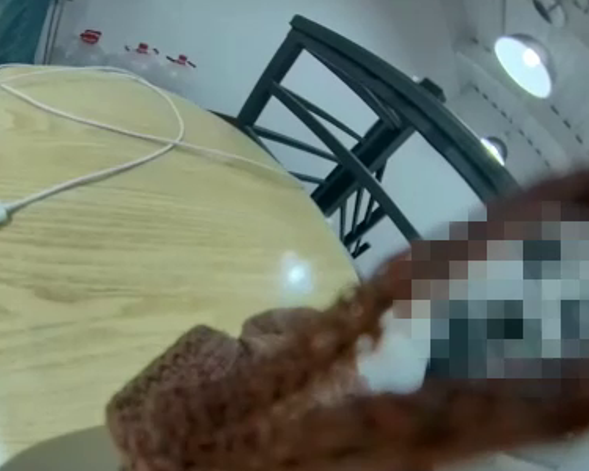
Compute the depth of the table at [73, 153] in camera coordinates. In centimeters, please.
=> roughly 14 centimeters
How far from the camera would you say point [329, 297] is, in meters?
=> roughly 0.22 meters
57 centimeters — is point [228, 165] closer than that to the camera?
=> yes
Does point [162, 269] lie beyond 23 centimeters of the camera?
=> no
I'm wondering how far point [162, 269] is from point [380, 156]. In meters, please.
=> roughly 1.37 meters
